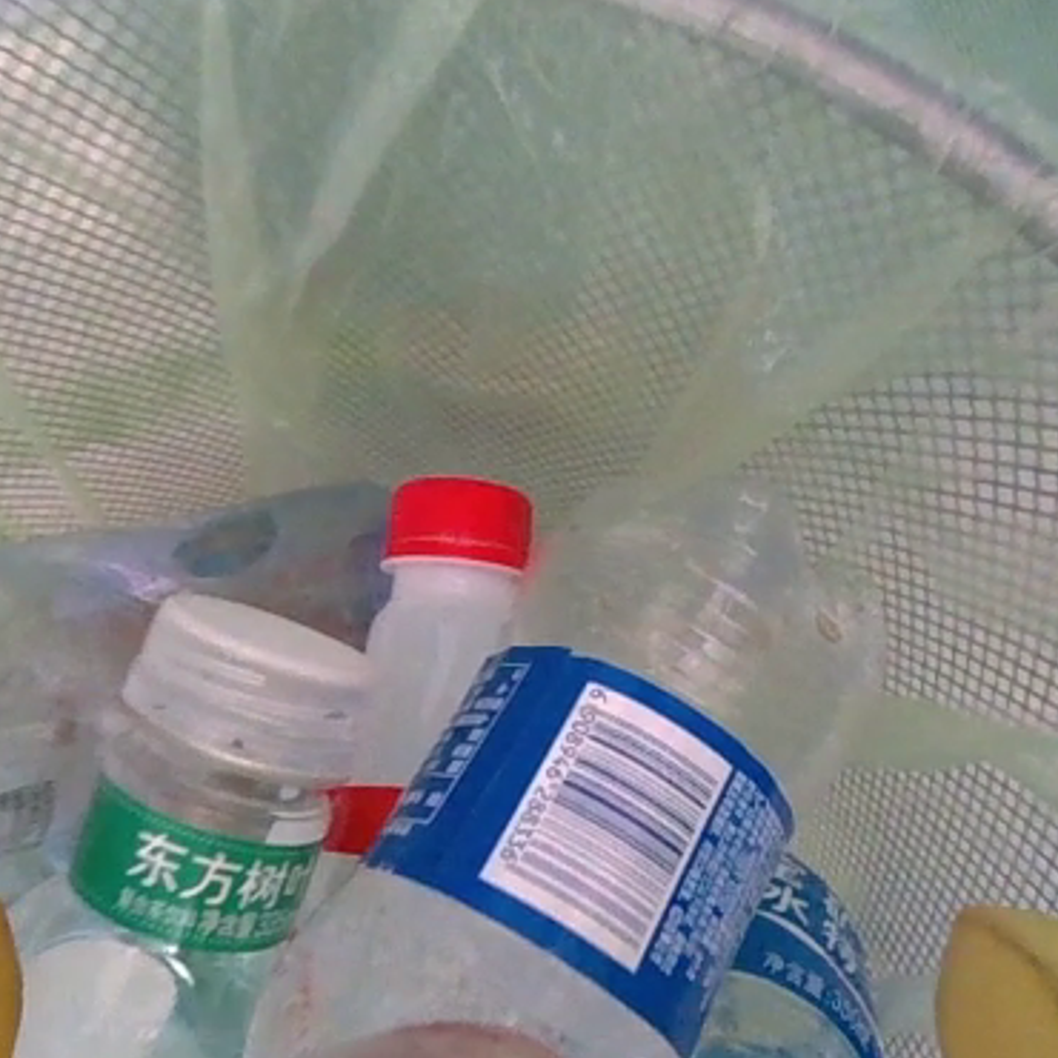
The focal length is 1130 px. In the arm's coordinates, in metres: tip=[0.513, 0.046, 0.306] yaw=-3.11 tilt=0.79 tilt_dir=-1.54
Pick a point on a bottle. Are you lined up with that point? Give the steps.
Bottle: at (150, 942)
Going straight down, the gripper lands at: (476, 947)
Gap right in the picture ≈ -0.050 m
Gap up in the picture ≈ 0.000 m
Picture right, in the arm's axes = (cos(yaw), sin(yaw)) = (cos(-3.11), sin(-3.11)) = (-1.000, -0.032)
Picture up, in the arm's axes = (-sin(yaw), cos(yaw)) = (0.032, -1.000)
Move = gap right * picture right + gap up * picture up = -0.050 * (-1.000, -0.032) + 0.000 * (0.032, -1.000) = (0.050, 0.002) m
Goal = tip + move = (0.513, 0.046) + (0.050, 0.002) = (0.563, 0.048) m
Distance to move = sqrt(0.050^2 + 0.002^2) = 0.050 m
Lined up (within 0.02 m)? 0.050 >= 0.02, so no
